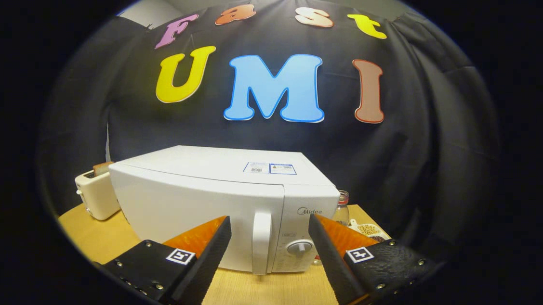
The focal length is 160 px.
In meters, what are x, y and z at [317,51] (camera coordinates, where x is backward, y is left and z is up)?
(-0.466, -0.175, 0.444)

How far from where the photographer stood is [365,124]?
49.2cm

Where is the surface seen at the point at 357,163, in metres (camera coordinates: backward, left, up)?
(-0.516, -0.313, -0.044)

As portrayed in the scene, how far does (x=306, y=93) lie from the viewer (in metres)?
0.490

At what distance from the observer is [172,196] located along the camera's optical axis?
0.168m

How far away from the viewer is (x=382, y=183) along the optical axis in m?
0.518

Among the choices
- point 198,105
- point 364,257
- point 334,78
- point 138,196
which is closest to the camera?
point 364,257

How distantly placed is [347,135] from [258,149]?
0.312 metres

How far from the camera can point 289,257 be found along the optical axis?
20.2 cm

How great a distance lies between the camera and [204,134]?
21.43 inches

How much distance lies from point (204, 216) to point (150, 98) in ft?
2.370

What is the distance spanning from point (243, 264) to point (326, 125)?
50.5 cm

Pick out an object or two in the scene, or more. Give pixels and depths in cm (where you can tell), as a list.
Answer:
- wooden table (266,294)
- round dial (299,247): 18.7 cm
- white microwave (208,194): 16.7 cm
- cream toaster (95,194)
- glass jar (342,208)

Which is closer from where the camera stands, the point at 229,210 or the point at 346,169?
the point at 229,210

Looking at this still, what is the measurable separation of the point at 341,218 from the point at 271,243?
12.6cm

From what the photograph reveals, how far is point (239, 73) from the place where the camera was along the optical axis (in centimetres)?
50.0

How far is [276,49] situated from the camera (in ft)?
1.572

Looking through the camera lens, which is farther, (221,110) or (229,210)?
(221,110)
